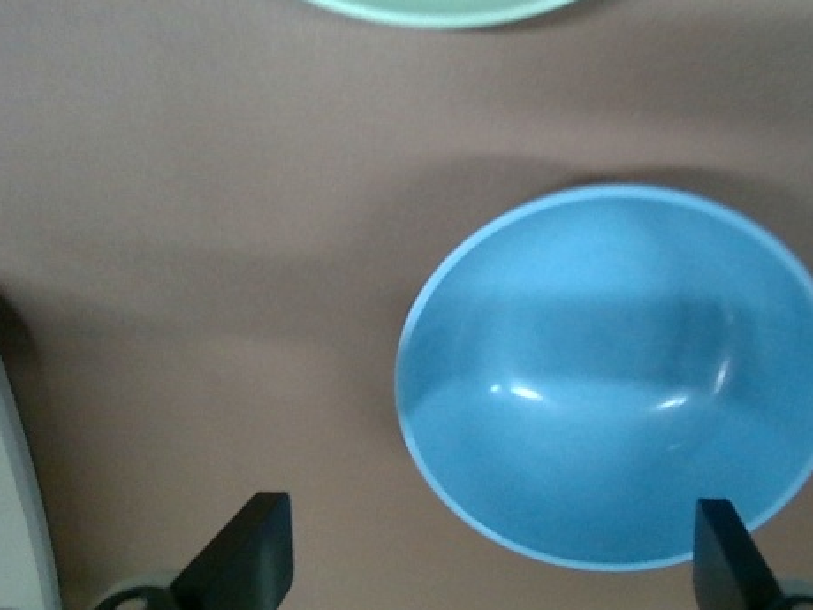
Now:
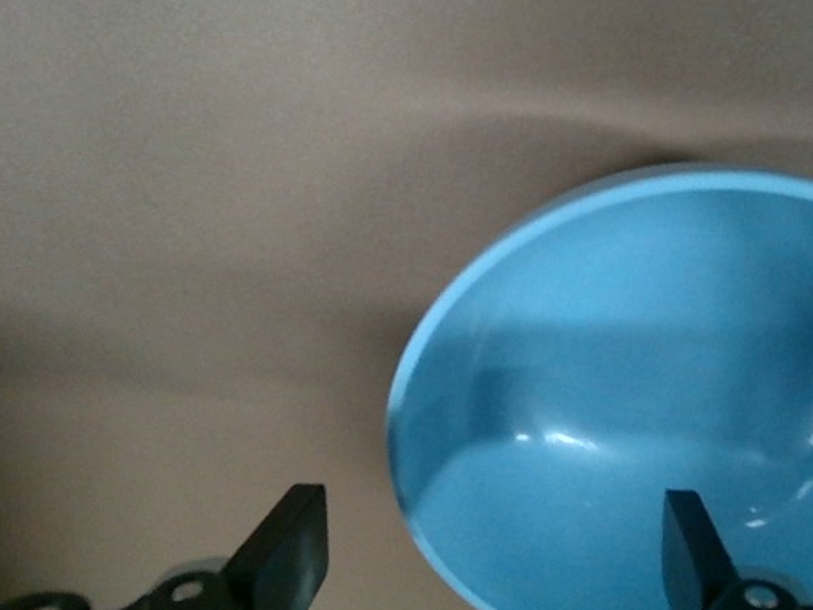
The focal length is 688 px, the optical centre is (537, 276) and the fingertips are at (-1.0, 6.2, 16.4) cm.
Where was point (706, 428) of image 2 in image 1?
[630, 378]
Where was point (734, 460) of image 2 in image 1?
[652, 401]
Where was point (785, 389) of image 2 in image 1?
[690, 347]
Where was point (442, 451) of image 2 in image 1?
[429, 389]
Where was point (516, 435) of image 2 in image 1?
[487, 381]
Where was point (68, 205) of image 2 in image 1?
[151, 227]
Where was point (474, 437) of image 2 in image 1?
[455, 377]
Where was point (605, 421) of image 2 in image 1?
[555, 371]
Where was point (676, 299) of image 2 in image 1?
[605, 278]
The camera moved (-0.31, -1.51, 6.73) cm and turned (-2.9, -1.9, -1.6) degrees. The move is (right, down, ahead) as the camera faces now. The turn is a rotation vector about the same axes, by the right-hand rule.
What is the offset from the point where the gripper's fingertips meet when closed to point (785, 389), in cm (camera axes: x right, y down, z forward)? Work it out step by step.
In image 1: (690, 347)
Lens distortion: small
With the camera's turn undone = (690, 347) rotated by (2.9, 1.9, 1.6) degrees = (712, 317)
Parallax in x = 712 - 785 = -73 px
Pixels from centre = 712 - 537 = 175 px
Depth = (focal length * move right - pixels from centre * move ahead) / parallax = (688 * (-0.31) - 175 * 6.73) / (-73) = (-213.28 - 1177.75) / (-73) = -1391.03 / (-73) = 19.1 cm
Right of the camera = (x - centre x) * depth / focal length = (785 - 537) * 19.1 / 688 = 6.9 cm
Down from the camera = (y - centre y) * depth / focal length = (389 - 276) * 19.1 / 688 = 3.1 cm
From the fingertips = (right, down, depth) - fingertips = (6.9, 3.1, 19.1) - (-1.0, 6.2, 16.4) = (7.9, -3.1, 2.7) cm
Between the fingers? no
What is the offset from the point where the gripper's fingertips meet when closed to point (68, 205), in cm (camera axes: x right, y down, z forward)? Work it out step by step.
In image 1: (151, 227)
Lens distortion: small
With the camera's turn undone = (151, 227) rotated by (2.9, 1.9, 1.6) degrees = (181, 183)
Parallax in x = 181 - 68 = 113 px
Pixels from centre = 181 - 537 = -356 px
Depth = (focal length * move right - pixels from centre * move ahead) / parallax = (688 * (-0.31) - (-356) * 6.73) / 113 = (-213.28 - (-2395.88)) / 113 = 2182.6 / 113 = 19.3 cm
Right of the camera ≈ -13.3 cm
Down from the camera ≈ -2.0 cm
From the fingertips = (right, down, depth) - fingertips = (-13.3, -2.0, 19.3) - (-1.0, 6.2, 16.4) = (-12.3, -8.2, 2.9) cm
Between the fingers? no
